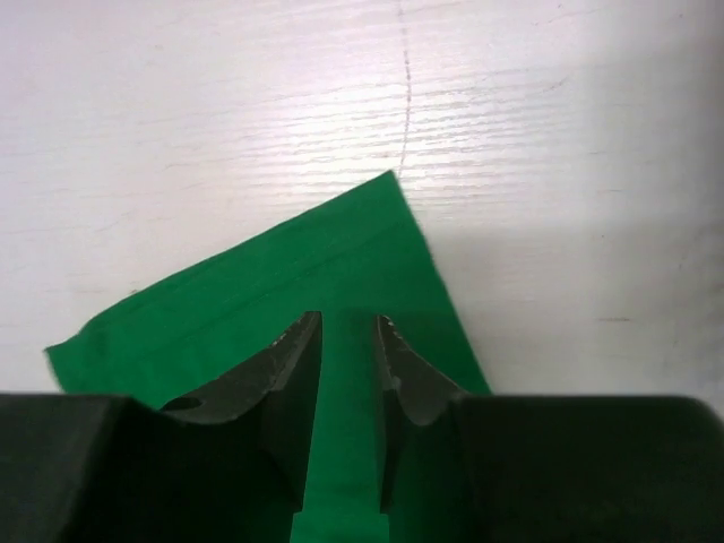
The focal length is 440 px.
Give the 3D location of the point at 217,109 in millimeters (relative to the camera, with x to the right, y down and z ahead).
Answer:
(-59, -69, 179)

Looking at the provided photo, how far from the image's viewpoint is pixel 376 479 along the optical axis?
7.38 inches

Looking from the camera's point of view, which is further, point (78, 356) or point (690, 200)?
point (78, 356)

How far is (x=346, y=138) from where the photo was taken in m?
0.170

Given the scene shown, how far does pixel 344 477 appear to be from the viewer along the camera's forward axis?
0.624 feet

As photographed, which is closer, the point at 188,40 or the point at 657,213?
the point at 657,213

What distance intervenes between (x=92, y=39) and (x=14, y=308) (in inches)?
5.15

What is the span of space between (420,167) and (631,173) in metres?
0.073

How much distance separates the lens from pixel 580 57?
15.1 centimetres

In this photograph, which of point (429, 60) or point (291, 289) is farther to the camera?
point (291, 289)

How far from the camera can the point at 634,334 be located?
0.160 m

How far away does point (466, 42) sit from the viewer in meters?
0.157

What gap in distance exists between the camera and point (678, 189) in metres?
0.150

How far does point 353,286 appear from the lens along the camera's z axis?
0.178 m

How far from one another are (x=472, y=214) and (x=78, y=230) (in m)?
0.173

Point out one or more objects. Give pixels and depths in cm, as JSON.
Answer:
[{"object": "green sleeve", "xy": [283, 282], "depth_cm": 18.3}]

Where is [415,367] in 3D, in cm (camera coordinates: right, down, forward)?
(1.2, 2.0, 9.9)

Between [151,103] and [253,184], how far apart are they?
57 mm
